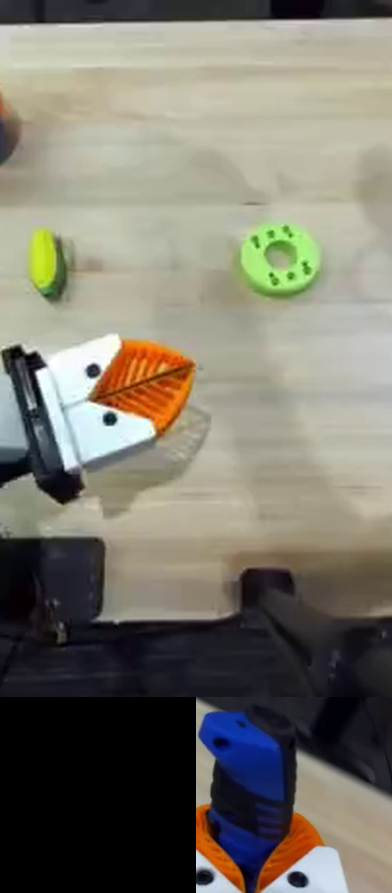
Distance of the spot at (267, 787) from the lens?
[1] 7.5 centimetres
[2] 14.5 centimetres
2
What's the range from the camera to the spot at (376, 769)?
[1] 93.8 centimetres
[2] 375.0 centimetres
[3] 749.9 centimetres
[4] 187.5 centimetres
4
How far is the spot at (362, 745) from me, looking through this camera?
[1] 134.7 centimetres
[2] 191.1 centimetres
2
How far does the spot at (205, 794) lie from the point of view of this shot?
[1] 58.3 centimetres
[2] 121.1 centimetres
1
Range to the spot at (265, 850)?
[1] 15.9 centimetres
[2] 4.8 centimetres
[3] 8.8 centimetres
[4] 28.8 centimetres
1
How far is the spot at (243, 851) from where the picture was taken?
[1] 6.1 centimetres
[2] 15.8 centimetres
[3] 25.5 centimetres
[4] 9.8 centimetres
2
